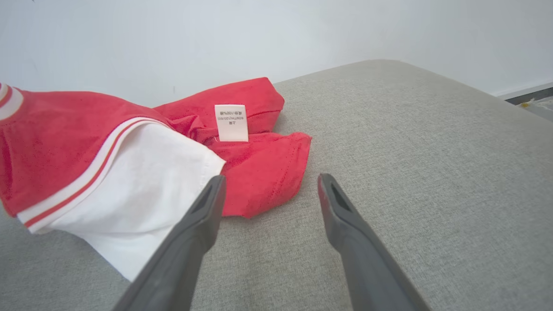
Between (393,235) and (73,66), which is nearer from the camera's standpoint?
(393,235)

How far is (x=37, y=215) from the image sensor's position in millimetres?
154

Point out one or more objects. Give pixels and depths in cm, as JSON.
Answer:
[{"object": "garment", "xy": [73, 139], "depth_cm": 17.7}]

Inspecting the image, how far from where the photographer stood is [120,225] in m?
0.170

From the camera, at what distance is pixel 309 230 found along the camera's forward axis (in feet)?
0.555

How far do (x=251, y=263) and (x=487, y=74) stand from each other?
959mm

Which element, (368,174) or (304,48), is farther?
(304,48)

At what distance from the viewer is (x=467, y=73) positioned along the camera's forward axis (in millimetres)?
712

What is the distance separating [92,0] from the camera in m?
0.495

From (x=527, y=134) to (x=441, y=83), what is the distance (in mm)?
146

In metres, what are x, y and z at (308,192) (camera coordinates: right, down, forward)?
(0.028, 0.032, 0.196)

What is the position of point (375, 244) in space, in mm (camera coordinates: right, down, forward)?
(31, 28, 70)

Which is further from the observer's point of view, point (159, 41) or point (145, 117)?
point (159, 41)

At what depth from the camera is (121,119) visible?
0.194 m

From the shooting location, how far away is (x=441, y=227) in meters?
0.153

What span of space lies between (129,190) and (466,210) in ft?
0.821

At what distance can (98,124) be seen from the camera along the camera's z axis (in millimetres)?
190

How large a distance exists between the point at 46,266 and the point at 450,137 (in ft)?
1.274
